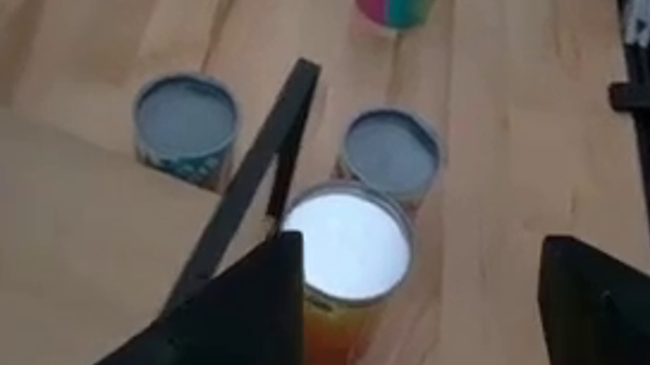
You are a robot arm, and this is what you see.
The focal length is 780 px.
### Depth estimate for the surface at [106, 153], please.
Looks like 457 millimeters.

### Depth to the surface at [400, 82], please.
The depth is 586 millimeters.

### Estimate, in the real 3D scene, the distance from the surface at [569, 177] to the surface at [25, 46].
399 millimeters or so.

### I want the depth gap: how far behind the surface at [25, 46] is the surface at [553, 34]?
Around 102 millimeters deeper.

